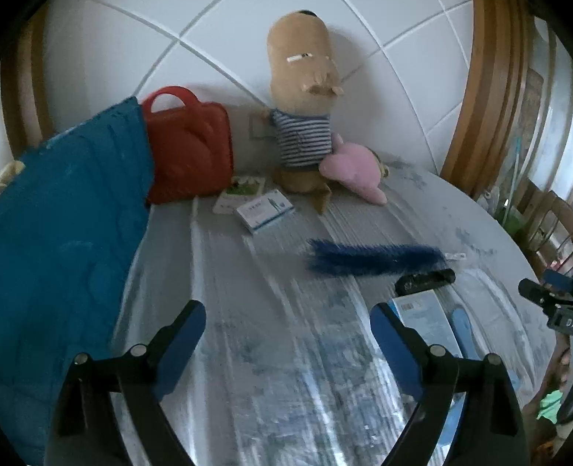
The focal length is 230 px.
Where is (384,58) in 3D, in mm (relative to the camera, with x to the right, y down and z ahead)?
(316, -569, 519)

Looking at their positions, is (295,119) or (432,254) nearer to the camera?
(432,254)

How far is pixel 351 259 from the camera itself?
0.404m

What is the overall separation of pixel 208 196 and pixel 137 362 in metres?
0.548

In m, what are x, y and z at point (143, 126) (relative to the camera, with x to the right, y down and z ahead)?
(-0.288, -0.219, 0.354)

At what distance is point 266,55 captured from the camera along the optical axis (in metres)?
0.468

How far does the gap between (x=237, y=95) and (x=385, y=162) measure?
23.72 inches

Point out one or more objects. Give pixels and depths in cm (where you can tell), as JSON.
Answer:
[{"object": "red bag", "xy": [186, 147], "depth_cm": 44.6}, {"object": "pink plush", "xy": [353, 169], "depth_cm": 52.2}, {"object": "blue fabric basket", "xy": [65, 235]}, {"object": "duster", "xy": [375, 258], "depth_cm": 40.9}, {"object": "striped shirt", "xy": [303, 139], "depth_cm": 49.8}, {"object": "white box", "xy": [427, 320], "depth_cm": 31.2}]

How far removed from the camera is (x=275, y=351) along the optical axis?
30.0cm

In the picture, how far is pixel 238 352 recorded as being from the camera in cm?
29.3

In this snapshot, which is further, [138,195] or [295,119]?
[295,119]

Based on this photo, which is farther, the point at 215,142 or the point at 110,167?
the point at 215,142

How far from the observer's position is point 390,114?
26.43 inches

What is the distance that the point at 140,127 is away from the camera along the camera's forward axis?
1.107ft

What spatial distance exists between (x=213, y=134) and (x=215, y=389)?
1.618ft

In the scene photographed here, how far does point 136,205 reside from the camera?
1.129 feet

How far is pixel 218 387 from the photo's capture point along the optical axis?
25.0 cm

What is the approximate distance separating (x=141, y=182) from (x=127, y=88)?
1.101ft
